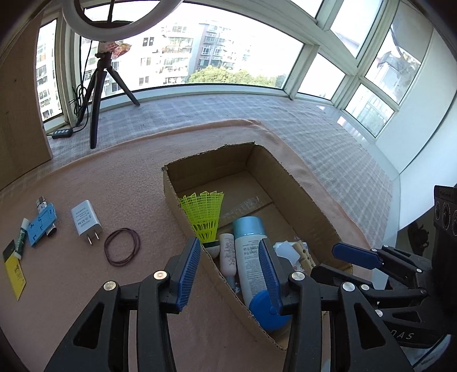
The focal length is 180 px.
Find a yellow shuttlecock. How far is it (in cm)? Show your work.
Position in the image: (202, 209)
Opposite edges: (200, 193), (208, 241)
Size in pixels = sqrt((208 - 200)^2 + (241 - 193)^2) = 49 px
Physical size: about 6.1 cm
Depth = focal length * physical size / size in pixels = 180 * 6.1 / 49 = 22.4 cm
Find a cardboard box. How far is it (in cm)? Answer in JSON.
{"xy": [256, 186], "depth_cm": 31.0}
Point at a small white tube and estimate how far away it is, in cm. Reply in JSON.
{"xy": [227, 259], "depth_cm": 20.4}
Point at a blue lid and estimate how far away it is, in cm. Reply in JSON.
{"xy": [260, 306], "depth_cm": 15.5}
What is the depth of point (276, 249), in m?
0.209
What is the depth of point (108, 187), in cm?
23.4
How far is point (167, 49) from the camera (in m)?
0.354
